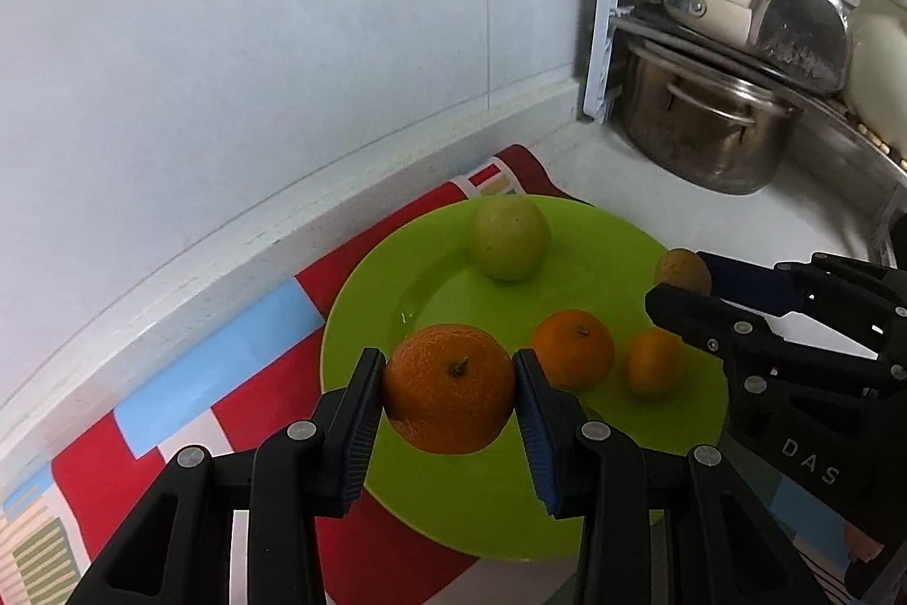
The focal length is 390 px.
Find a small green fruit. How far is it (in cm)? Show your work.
Position in the image: (509, 229)
Edge pixels: (509, 194), (509, 281)
Span in the image = 281 - 194 = 87 px
Actual span ~ 4.9 cm
Depth = focal length * actual span / span in the image = 390 * 4.9 / 87 = 22.0 cm
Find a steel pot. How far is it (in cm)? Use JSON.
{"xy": [711, 127], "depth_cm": 25.6}
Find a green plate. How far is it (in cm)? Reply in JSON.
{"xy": [475, 503], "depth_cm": 14.0}
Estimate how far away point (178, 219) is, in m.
0.173
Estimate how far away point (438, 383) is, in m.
0.093
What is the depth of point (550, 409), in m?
0.081
